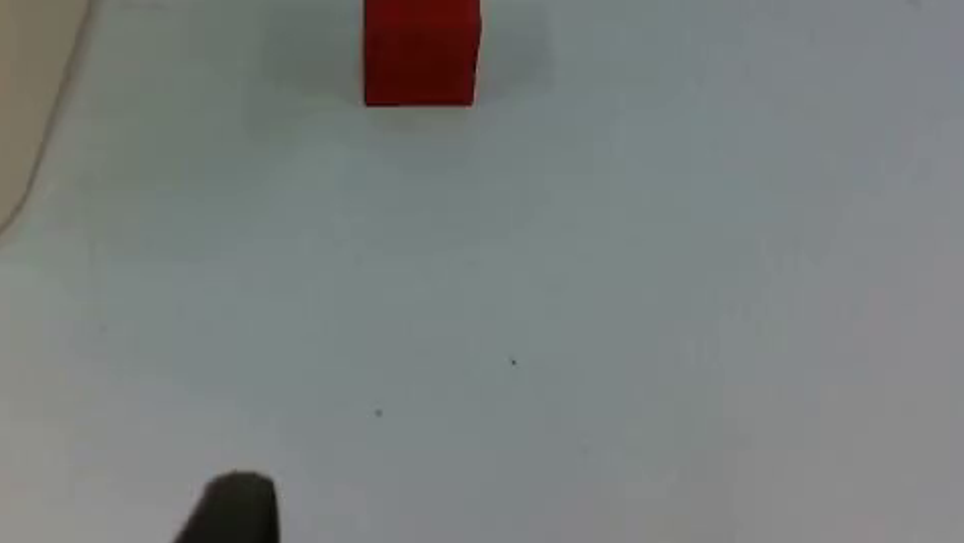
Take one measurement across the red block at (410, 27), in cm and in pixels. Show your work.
True size ≈ 5.0 cm
Endpoints: (363, 27), (480, 27)
Size in pixels = 480 - 363 = 117 px
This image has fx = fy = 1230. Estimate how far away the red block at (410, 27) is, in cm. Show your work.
Depth = focal length * true size / size in pixels = 1230 * 5.0 / 117 = 52.6 cm
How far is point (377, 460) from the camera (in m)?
0.448
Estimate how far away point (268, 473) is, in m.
0.446
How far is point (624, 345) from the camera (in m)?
0.477
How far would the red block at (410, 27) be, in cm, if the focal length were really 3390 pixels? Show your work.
Depth = focal length * true size / size in pixels = 3390 * 5.0 / 117 = 144.9 cm
